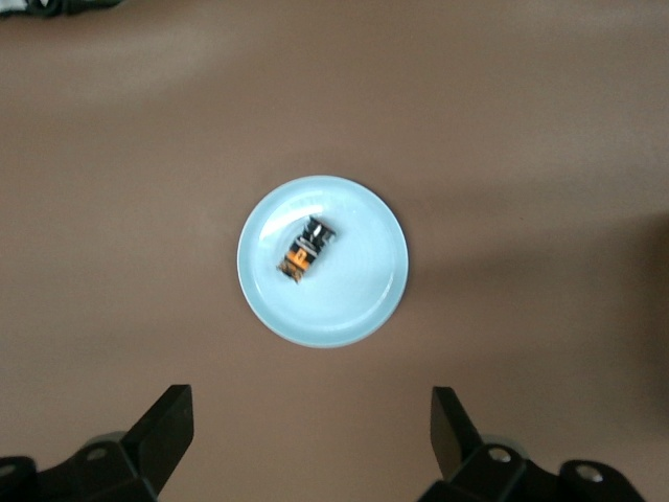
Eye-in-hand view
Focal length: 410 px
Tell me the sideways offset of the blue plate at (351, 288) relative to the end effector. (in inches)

Right 1 inch

